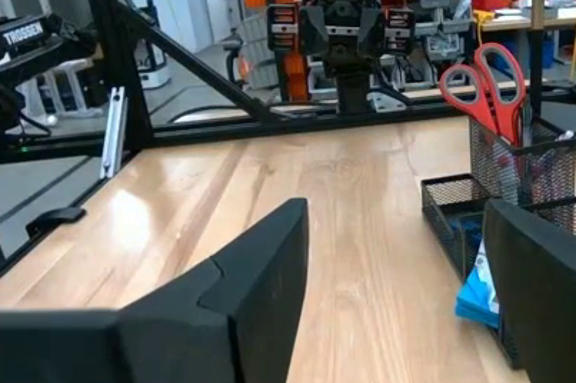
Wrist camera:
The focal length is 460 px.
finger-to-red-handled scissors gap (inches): 13
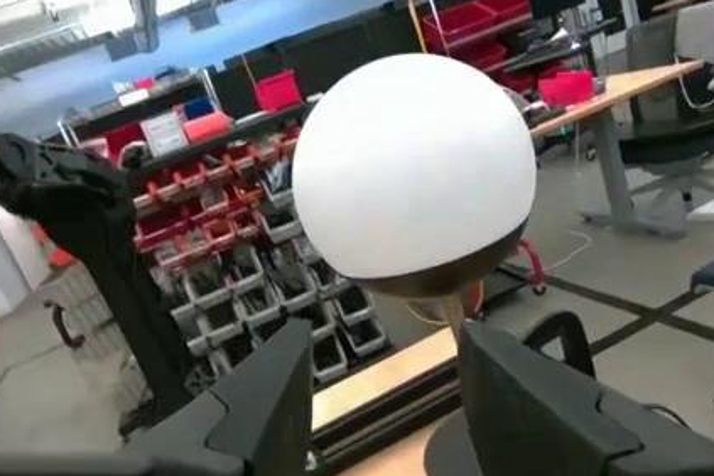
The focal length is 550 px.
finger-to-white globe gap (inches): 11
